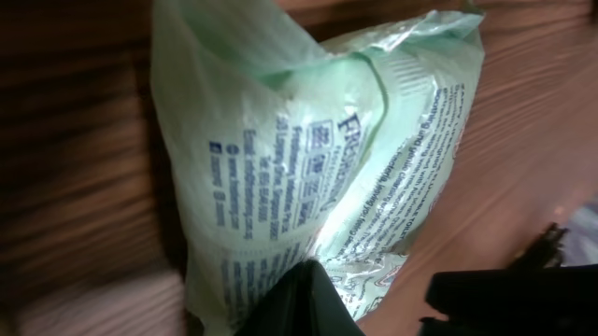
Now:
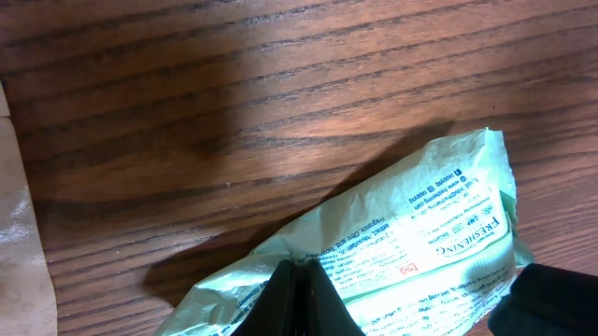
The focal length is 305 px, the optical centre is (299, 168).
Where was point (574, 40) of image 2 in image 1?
out of view
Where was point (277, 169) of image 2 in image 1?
out of view
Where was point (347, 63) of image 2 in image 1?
out of view
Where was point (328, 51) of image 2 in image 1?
out of view
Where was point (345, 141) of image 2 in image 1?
out of view
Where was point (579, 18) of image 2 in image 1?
out of view
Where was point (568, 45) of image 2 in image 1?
out of view
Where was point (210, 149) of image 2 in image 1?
out of view
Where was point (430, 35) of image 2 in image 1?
out of view
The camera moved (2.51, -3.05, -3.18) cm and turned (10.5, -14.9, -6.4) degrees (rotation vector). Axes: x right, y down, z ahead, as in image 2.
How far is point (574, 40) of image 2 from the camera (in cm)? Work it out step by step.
Same point in image 1: out of view, so can't triangulate
Depth ≈ 11.6 cm
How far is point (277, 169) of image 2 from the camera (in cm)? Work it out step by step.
Same point in image 1: out of view, so can't triangulate
Depth ≈ 9.7 cm
